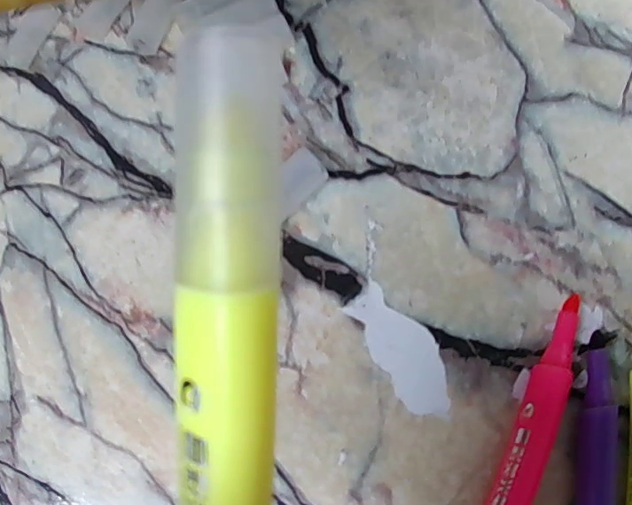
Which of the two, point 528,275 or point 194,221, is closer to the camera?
point 194,221

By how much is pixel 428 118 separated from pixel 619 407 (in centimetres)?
13.1

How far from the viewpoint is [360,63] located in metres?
0.236

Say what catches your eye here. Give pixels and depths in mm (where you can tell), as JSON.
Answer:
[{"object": "yellow pen", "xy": [227, 330], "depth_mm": 78}, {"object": "clear pen cap", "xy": [230, 111]}]

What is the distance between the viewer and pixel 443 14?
0.783ft

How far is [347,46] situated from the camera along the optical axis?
23.9 centimetres

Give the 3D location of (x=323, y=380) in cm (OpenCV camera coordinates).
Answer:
(0.3, 4.3, 20.0)

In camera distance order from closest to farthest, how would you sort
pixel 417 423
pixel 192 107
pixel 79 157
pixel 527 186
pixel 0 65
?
pixel 192 107, pixel 417 423, pixel 527 186, pixel 79 157, pixel 0 65

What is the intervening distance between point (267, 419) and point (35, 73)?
244 millimetres

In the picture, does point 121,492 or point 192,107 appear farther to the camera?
point 121,492

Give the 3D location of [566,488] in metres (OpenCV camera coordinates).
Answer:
(0.088, 0.080, 0.177)

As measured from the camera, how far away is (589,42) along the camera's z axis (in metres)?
0.226

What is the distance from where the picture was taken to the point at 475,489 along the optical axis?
0.182m

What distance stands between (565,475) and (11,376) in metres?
0.211

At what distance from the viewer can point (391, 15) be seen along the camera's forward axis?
0.241m

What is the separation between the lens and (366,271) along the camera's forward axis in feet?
0.687

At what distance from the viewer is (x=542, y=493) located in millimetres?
178

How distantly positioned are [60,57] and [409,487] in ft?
0.801
